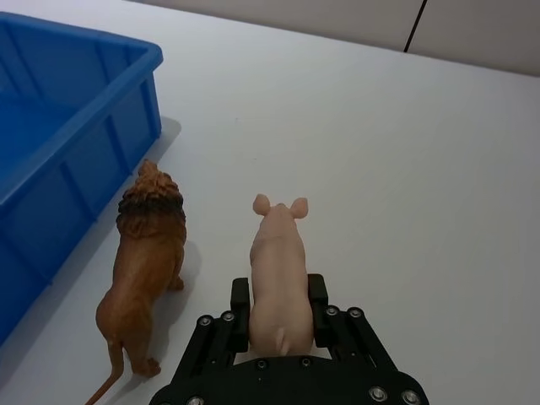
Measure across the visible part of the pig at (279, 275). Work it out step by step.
Actual size ≈ 2.6 cm
Endpoints: (251, 275), (306, 275)
Size in the image = 306 − 251 = 55 px
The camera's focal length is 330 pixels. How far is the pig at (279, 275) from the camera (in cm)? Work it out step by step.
Distance from the camera = focal length × actual size / size in the image = 330 × 2.6 / 55 = 15.6 cm
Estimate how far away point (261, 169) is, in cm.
27.2
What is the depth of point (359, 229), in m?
0.239
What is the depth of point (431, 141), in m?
0.314
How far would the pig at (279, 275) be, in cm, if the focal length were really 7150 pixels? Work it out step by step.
Distance from the camera = focal length × actual size / size in the image = 7150 × 2.6 / 55 = 338.0 cm
